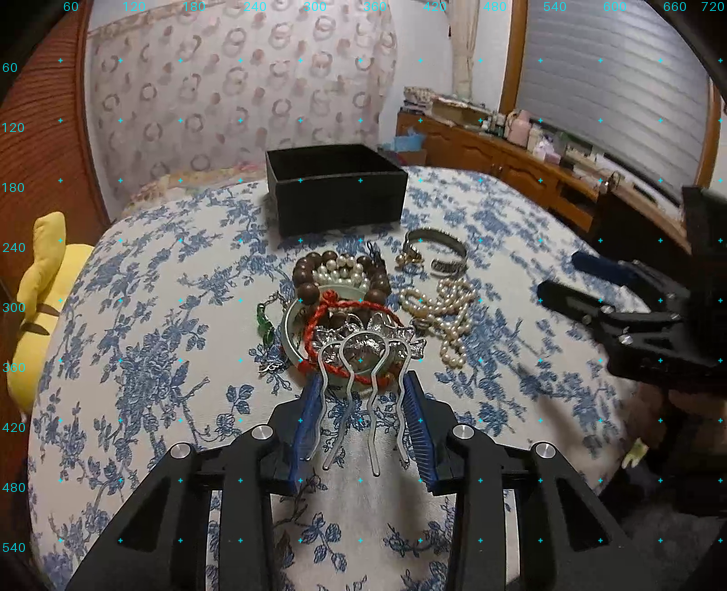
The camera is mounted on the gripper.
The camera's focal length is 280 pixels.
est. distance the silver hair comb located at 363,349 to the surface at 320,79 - 2199 mm
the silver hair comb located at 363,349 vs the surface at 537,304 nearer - the silver hair comb located at 363,349
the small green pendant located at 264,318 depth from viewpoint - 173 mm
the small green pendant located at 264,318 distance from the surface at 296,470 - 122 mm
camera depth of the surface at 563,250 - 298 mm
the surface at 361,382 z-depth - 146 mm
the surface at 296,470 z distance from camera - 67 mm
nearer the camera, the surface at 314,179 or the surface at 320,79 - the surface at 314,179
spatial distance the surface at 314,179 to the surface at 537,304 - 226 mm
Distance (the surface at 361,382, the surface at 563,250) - 329 mm
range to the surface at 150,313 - 176 mm
